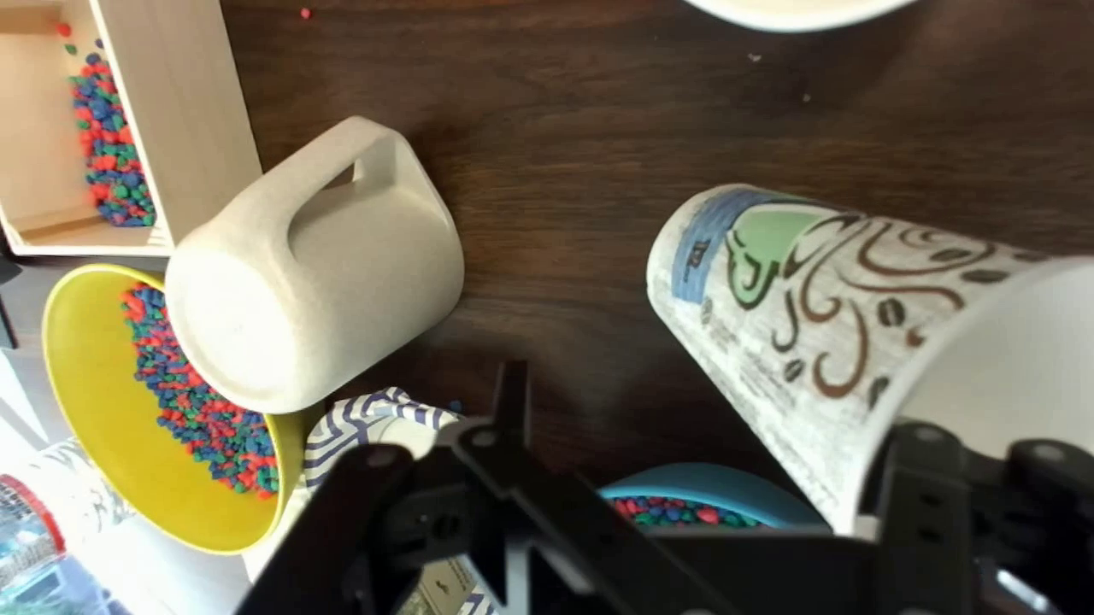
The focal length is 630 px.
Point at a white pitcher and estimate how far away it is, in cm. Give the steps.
Location: (376, 248)
Edges: (187, 355), (436, 191)
Size in the image = √((436 − 187)² + (355 − 191)²) = 298 px
Actual size ≈ 12.3 cm
Depth = focal length × actual size / size in the image = 630 × 12.3 / 298 = 26.0 cm
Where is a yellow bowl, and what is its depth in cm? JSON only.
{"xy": [93, 367], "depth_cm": 38.3}
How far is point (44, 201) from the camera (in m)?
0.356
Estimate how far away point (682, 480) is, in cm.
24.1
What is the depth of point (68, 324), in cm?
36.1
